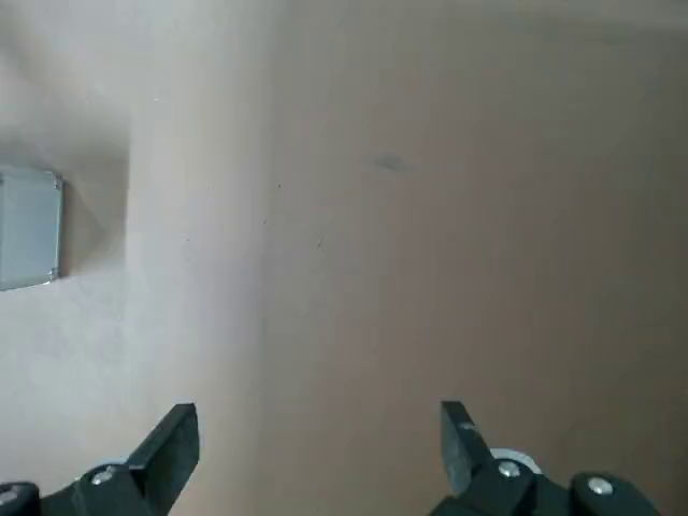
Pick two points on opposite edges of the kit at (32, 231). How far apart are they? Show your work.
Real size ≈ 15.7 cm
Edge pixels: (32, 168), (32, 285)
Size in the image = 285 - 168 = 117 px
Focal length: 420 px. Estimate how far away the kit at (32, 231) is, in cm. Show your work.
Distance from the camera = focal length × real size / size in the image = 420 × 15.7 / 117 = 56.4 cm
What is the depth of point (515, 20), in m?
0.568
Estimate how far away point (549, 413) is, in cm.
61.9
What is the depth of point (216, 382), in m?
0.626
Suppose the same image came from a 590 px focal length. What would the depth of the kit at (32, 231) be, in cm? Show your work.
Distance from the camera = focal length × real size / size in the image = 590 × 15.7 / 117 = 79.2 cm
